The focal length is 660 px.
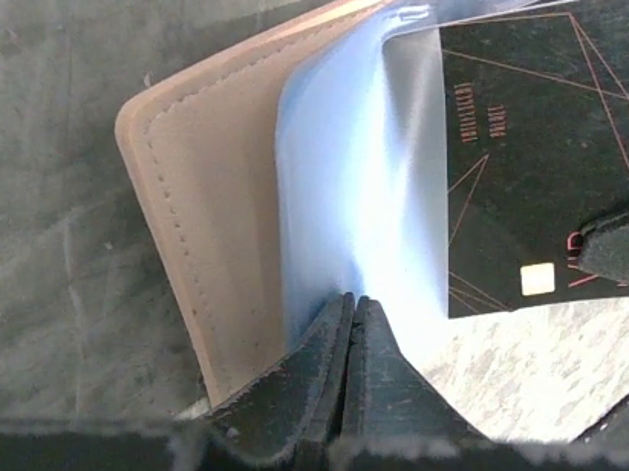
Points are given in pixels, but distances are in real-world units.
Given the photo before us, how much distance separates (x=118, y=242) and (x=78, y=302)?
12 mm

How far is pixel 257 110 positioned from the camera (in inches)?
4.70

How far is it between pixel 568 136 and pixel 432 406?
0.085 m

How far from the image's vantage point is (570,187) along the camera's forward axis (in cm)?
15.0

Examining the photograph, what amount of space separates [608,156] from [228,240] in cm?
8.8

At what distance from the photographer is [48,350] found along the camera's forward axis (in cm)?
11.7

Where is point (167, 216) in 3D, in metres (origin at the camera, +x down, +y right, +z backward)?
(-0.003, -0.025, -0.116)

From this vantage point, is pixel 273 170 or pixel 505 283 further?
pixel 505 283

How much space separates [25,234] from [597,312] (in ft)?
0.726

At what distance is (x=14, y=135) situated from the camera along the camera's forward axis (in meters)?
0.099

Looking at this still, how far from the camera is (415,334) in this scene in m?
0.175

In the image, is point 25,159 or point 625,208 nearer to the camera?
point 25,159

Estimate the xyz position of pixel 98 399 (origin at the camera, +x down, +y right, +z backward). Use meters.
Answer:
(0.030, -0.039, -0.127)

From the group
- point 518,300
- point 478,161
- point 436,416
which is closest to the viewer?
point 436,416

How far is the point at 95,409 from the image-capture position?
0.127 meters

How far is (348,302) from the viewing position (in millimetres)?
137

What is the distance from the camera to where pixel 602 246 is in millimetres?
150

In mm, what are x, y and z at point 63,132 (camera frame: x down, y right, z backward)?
(-15, -37, -103)

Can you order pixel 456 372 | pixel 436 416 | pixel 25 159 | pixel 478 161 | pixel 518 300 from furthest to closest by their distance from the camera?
pixel 456 372, pixel 518 300, pixel 478 161, pixel 25 159, pixel 436 416

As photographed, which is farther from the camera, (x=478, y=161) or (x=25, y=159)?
(x=478, y=161)

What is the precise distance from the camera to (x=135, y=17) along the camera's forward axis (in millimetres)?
102

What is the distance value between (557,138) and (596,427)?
0.222m

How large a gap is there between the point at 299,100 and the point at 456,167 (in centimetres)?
4.6
